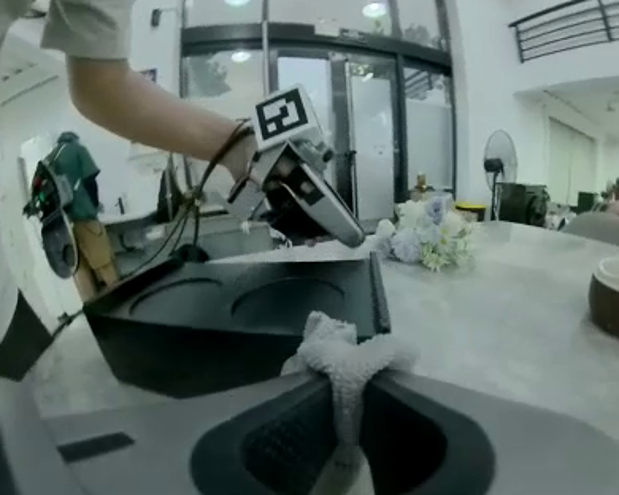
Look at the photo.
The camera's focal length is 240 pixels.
estimated depth of the cloth located at <340, 354> - 0.10 m
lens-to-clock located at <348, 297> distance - Clock not visible
